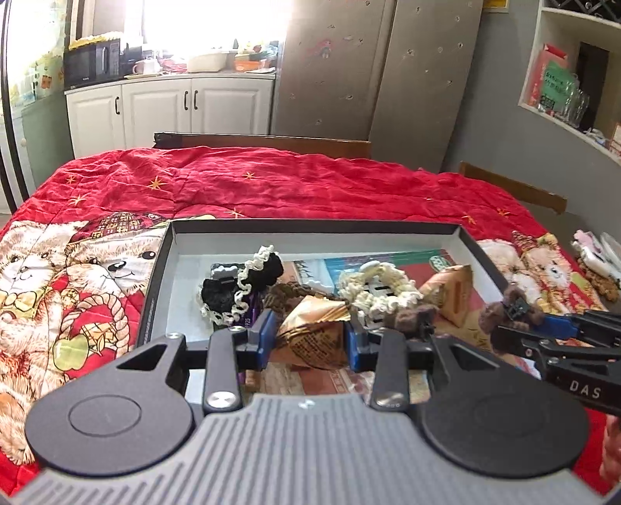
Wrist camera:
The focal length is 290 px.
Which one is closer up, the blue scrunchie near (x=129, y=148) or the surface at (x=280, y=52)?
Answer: I can't spot any blue scrunchie.
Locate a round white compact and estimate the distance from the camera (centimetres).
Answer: This image doesn't seem to have a round white compact in it.
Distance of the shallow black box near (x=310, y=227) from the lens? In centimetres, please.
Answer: 27.6 cm
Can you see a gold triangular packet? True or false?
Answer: true
